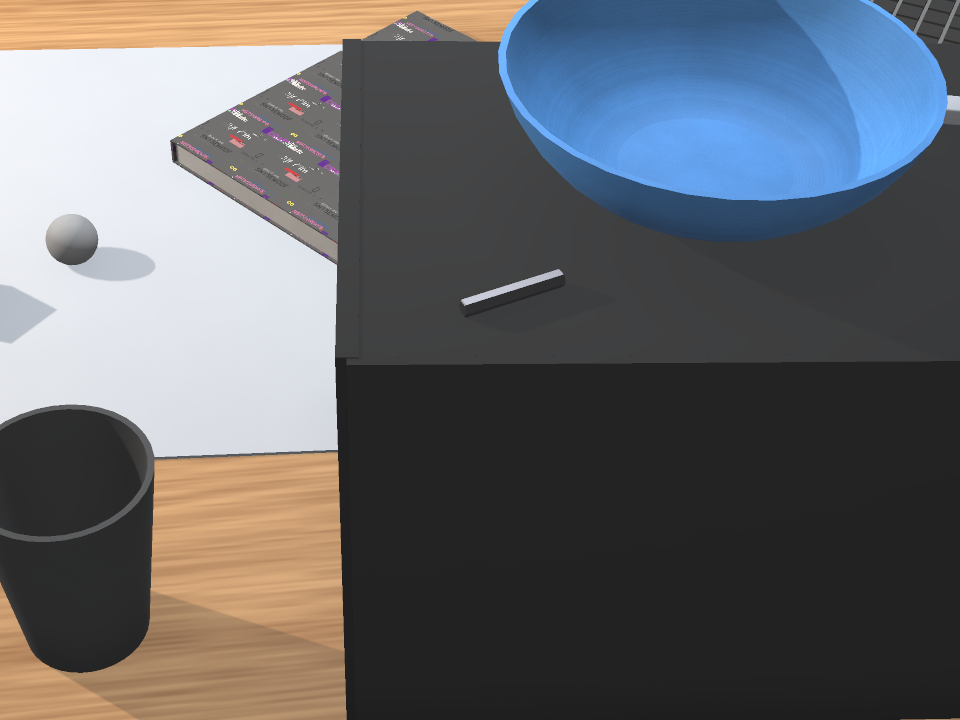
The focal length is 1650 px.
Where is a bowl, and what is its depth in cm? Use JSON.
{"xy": [723, 107], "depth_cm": 70.3}
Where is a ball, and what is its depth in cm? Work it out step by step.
Pixel: (71, 239)
Opposite edges: (45, 239), (97, 239)
Size in pixels = 97 − 45 = 52 px
True size ≈ 2.9 cm
Depth = focal length × true size / size in pixels = 1650 × 2.9 / 52 = 92.0 cm
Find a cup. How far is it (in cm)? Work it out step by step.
Pixel: (90, 570)
Opposite edges: (77, 405), (77, 672)
Size in pixels = 672 − 405 = 267 px
True size ≈ 12.2 cm
Depth = focal length × true size / size in pixels = 1650 × 12.2 / 267 = 75.4 cm
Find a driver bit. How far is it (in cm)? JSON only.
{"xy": [512, 293], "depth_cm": 60.7}
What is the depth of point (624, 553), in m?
0.658
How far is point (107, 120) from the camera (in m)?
1.072
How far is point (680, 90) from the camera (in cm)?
70.6
